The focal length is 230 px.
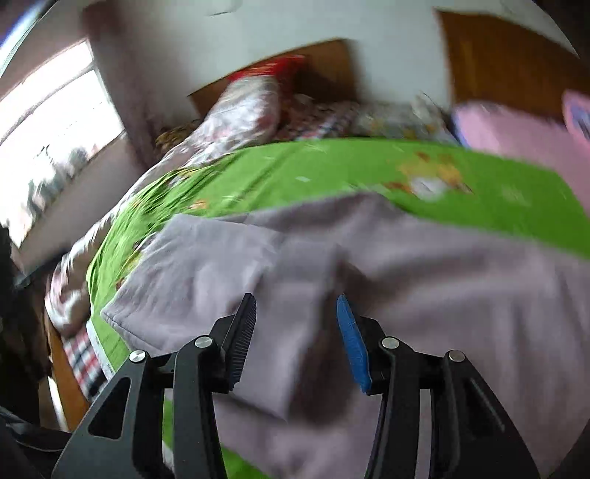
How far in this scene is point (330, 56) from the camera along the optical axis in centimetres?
104.3

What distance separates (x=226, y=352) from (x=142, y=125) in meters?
2.570

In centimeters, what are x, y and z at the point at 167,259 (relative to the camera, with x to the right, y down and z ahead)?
(-15.8, 1.9, 25.1)

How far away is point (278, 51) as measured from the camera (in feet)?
3.789

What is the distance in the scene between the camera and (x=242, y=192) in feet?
1.246

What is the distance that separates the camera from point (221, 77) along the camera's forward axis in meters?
1.427

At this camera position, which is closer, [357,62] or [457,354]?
[457,354]

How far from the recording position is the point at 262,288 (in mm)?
174

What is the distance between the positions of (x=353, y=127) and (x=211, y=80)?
55.17 inches

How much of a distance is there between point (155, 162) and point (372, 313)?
2418mm

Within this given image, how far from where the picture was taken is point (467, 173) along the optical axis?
256mm

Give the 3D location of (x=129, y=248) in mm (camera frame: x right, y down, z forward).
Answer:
(-352, 8, 394)

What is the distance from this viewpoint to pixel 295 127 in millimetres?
1100

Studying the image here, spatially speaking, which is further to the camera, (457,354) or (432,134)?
(432,134)

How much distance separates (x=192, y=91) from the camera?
1.655 meters

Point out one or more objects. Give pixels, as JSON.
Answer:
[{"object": "soft lilac fleece pants", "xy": [423, 294]}]

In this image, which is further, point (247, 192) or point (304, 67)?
point (304, 67)

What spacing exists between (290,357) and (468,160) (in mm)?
386
